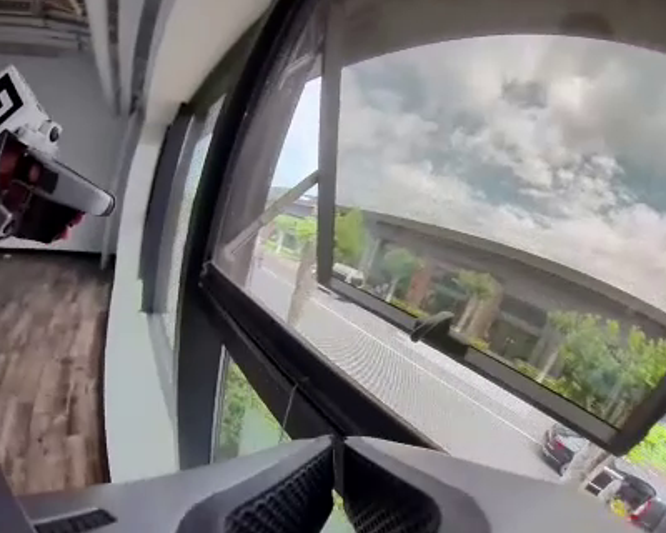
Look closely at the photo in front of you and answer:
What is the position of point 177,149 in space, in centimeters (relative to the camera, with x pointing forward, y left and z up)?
(170.2, 115.6, 92.3)

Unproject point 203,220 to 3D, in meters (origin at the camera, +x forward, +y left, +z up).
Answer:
(0.516, 0.276, 0.105)

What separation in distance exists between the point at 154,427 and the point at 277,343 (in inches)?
42.46

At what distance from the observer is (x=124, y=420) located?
0.824m

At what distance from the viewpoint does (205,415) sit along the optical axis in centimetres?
63.4

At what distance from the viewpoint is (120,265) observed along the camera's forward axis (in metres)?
2.321

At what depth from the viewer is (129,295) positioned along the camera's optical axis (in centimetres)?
204.3

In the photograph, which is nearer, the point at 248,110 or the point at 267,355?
the point at 267,355

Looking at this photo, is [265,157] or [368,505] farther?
[265,157]

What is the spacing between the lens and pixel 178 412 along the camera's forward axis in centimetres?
60.1

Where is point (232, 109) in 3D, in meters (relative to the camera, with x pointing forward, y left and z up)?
(0.477, 0.204, 0.331)

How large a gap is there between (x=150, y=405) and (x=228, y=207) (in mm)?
1130

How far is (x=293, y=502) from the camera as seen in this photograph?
0.058 metres

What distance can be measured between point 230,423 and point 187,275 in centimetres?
45.6

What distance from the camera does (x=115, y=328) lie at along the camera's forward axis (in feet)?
4.948

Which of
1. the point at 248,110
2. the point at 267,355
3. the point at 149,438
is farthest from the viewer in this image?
the point at 149,438

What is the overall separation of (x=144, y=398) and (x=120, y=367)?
0.364m

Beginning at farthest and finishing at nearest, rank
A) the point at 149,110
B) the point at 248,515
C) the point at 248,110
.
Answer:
the point at 149,110
the point at 248,110
the point at 248,515

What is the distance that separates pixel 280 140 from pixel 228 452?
2.967 feet

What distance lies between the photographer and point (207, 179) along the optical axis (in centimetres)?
50.4

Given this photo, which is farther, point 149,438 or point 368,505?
point 149,438

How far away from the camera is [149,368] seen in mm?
1200

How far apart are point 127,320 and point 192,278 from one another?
1758 mm
